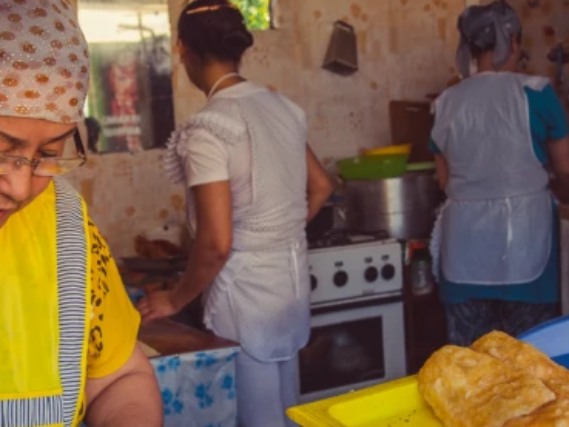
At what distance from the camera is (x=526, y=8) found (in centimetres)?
524

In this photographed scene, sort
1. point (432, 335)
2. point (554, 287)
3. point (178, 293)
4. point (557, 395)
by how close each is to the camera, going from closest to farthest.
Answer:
point (557, 395)
point (178, 293)
point (554, 287)
point (432, 335)

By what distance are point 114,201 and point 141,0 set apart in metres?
1.11

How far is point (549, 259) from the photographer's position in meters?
3.76

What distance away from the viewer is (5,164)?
1284 mm

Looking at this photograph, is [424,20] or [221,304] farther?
[424,20]

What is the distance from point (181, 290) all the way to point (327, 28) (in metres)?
2.59

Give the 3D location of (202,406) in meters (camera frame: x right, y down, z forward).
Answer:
(-0.26, 0.62, 2.66)

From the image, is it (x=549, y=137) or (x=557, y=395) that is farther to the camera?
(x=549, y=137)

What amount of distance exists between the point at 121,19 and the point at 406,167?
1788 millimetres

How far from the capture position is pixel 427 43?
215 inches

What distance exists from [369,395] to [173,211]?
11.9 feet

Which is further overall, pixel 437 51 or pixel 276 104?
pixel 437 51

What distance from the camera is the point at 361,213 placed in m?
4.69

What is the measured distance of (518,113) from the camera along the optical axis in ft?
12.1

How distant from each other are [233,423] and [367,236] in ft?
6.06

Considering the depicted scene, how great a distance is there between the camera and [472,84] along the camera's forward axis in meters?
3.78

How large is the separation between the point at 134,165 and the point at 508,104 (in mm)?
2052

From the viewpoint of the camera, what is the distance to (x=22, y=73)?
1270mm

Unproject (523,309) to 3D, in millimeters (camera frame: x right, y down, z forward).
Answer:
(1086, 435, 3831)

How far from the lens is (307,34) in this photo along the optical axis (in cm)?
505

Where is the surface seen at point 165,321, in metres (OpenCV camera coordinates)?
(-0.46, 0.41, 3.19)

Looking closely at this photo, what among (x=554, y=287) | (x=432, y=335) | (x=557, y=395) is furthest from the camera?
(x=432, y=335)
